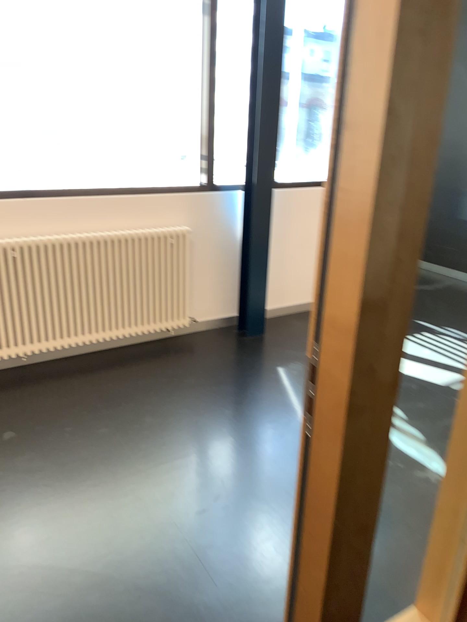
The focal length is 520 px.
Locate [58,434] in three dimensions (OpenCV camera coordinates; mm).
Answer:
(-888, 668, 2645)

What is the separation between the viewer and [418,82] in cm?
80

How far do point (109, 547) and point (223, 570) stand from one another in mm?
444

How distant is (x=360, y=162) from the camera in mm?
860

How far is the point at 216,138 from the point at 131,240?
927mm

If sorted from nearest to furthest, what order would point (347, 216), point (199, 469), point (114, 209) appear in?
point (347, 216), point (199, 469), point (114, 209)

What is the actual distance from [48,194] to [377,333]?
9.08ft

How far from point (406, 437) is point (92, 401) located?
1933 millimetres

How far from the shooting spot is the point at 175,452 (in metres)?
2.54

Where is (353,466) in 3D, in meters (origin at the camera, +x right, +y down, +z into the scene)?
(0.24, 0.33, 1.05)

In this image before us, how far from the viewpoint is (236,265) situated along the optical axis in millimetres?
3947

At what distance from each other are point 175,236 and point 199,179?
0.43 metres

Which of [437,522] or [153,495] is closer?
[437,522]

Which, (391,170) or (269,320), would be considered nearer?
(391,170)

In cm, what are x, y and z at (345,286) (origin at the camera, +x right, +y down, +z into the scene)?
(20, -3, 92)

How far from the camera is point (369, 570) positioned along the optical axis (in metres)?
1.79

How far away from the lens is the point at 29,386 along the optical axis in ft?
10.2

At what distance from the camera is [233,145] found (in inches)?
143

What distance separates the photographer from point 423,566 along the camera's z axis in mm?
1604

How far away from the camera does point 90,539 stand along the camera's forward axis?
1.99 m

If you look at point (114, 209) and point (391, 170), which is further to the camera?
point (114, 209)

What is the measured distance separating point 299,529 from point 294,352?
2557 millimetres

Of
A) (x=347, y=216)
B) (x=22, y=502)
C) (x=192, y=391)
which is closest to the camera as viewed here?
(x=347, y=216)
